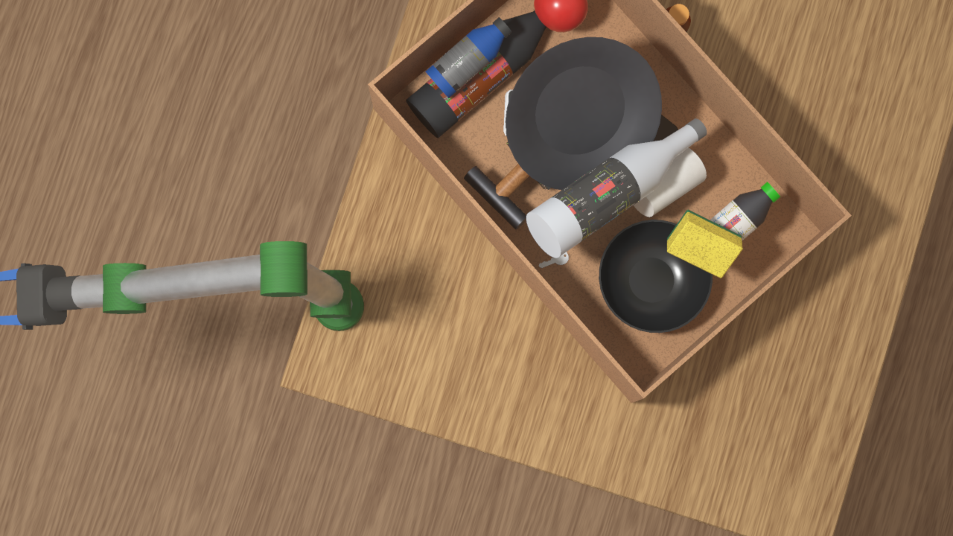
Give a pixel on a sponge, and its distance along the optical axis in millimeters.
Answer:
(704,243), 2390 millimeters

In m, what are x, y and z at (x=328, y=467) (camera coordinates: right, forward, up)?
(-0.298, 3.358, -0.401)

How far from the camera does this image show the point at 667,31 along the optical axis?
247.5 cm

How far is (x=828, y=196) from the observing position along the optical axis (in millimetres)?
2396

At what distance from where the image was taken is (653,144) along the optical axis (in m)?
2.409

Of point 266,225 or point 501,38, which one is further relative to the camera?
point 266,225

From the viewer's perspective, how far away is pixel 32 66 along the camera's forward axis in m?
3.449

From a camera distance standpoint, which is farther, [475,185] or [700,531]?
[700,531]

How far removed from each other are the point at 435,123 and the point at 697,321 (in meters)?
0.499

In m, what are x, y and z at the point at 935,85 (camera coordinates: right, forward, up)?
(0.714, 2.591, 0.284)

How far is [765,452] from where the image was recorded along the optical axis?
99.23 inches

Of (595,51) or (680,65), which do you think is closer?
(595,51)

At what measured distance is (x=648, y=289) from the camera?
254.1cm

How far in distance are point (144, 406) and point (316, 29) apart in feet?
2.796

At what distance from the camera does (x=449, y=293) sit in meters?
2.544

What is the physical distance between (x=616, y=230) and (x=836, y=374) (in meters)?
0.400

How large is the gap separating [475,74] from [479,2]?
0.345 ft

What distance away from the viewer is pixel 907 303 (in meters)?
3.410

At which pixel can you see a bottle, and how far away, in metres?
(607, 190), 2.354 metres
